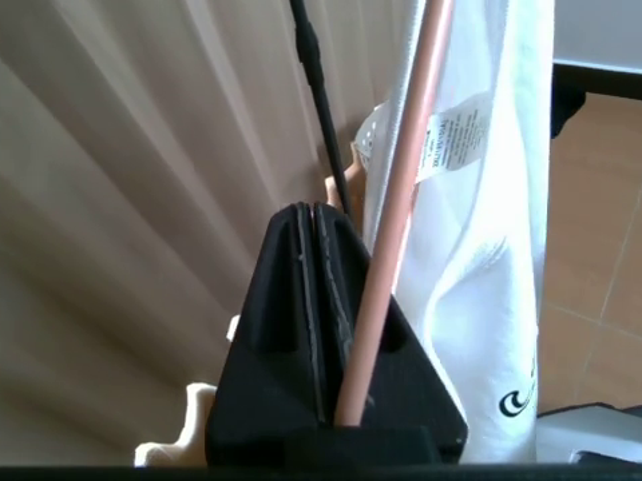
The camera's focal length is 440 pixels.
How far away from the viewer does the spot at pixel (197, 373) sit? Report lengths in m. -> ~1.205m
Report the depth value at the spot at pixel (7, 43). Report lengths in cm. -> ~53.3cm
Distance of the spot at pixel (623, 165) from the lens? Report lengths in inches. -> ~54.6in
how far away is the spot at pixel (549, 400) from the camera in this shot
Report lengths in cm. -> ~105.7cm
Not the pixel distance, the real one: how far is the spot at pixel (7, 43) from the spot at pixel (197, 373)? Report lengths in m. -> ~0.932m
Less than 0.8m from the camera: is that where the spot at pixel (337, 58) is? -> no
